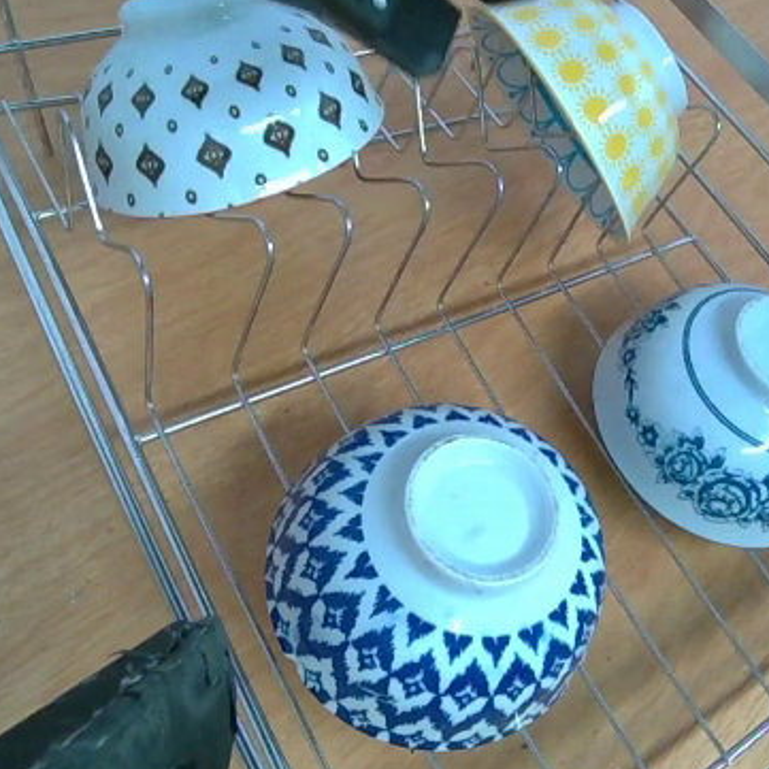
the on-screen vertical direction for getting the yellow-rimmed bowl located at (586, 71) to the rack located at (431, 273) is down
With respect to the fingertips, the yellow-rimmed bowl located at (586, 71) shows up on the right side of the frame.
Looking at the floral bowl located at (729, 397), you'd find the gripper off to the left in this shot.
